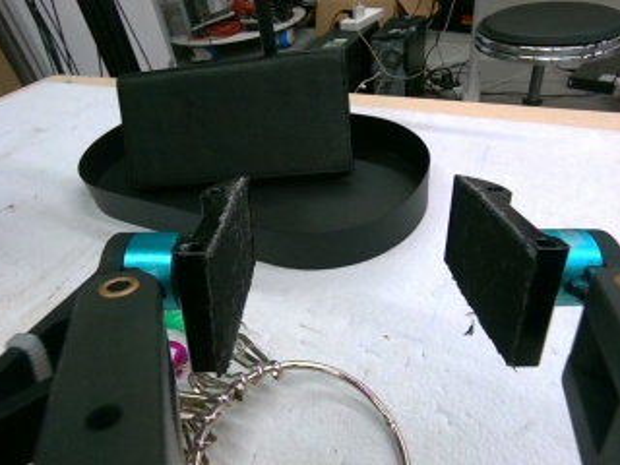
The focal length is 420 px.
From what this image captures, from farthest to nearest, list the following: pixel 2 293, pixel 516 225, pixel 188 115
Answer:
pixel 188 115
pixel 2 293
pixel 516 225

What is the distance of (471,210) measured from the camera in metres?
0.099

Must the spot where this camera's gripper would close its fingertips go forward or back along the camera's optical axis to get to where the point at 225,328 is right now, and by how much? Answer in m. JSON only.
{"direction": "back", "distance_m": 0.024}

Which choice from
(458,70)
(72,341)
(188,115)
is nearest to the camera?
(72,341)

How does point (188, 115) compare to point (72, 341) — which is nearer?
point (72, 341)

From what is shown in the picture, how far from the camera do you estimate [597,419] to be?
68 millimetres

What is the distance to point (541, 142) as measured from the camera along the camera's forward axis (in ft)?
1.104

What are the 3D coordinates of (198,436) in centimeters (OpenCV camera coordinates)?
(-4.4, 8.2, 16.8)

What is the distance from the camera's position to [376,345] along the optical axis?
0.695ft

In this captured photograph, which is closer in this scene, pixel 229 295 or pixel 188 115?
pixel 229 295

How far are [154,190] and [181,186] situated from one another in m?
0.023

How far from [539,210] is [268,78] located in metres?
0.214

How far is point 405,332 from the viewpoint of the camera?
0.706ft

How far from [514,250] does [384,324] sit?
0.486ft

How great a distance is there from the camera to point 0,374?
0.067m

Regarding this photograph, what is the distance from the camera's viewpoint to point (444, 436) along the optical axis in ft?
0.570

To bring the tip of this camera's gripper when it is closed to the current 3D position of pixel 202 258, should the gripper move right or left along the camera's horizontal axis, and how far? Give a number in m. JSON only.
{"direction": "left", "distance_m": 0.031}

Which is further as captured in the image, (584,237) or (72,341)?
(584,237)

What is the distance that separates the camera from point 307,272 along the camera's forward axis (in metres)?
0.259

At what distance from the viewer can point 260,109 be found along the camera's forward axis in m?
0.323

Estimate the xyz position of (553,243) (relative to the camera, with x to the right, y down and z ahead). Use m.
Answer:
(0.045, 0.002, 0.076)

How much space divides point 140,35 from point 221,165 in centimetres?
244.7

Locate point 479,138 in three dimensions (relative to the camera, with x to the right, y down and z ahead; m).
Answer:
(0.144, -0.080, 0.353)

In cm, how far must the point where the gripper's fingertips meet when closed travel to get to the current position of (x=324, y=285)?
13.9

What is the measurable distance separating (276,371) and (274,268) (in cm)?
8.3

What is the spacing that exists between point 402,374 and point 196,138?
0.238 metres

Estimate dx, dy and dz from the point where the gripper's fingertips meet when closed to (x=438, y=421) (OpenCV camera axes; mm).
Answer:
(44, 74, 66)
